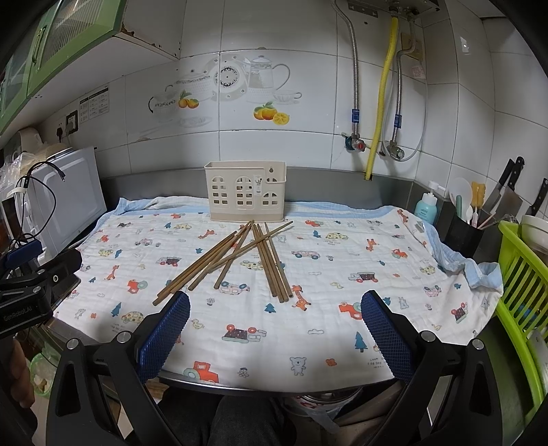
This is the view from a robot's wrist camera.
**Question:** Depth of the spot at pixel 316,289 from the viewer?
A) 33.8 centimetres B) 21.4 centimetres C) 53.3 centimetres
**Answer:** A) 33.8 centimetres

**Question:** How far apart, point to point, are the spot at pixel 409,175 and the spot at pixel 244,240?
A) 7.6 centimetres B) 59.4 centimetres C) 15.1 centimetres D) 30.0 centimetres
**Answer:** B) 59.4 centimetres

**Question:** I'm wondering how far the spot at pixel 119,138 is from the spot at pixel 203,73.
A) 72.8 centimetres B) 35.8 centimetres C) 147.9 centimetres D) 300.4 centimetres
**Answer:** B) 35.8 centimetres

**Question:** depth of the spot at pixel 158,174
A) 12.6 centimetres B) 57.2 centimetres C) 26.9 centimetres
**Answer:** B) 57.2 centimetres

